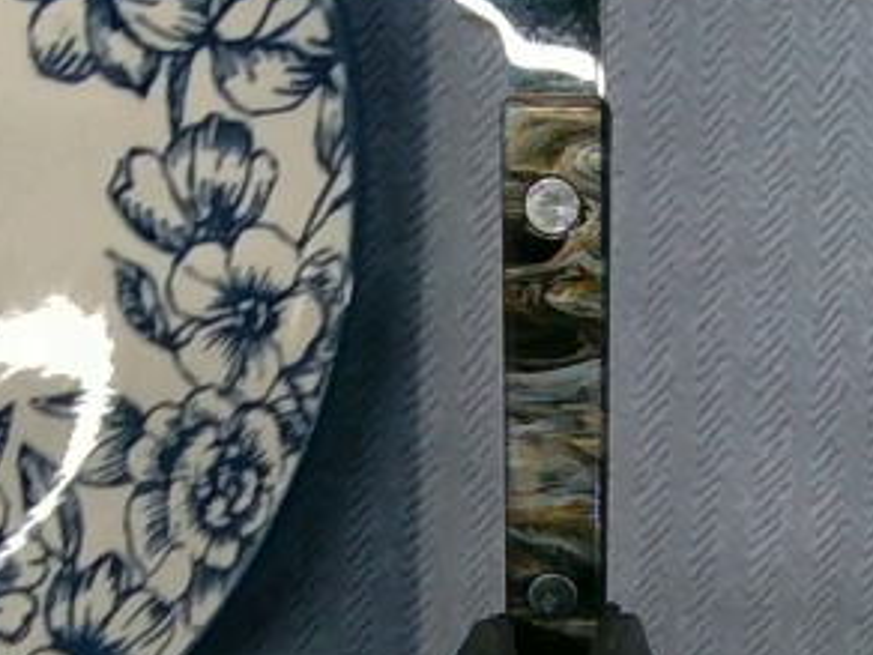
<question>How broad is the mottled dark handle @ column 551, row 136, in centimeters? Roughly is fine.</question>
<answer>1cm.</answer>
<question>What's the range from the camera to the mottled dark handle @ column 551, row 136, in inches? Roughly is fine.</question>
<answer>5in.</answer>
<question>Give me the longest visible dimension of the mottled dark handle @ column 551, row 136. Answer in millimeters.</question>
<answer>59mm.</answer>
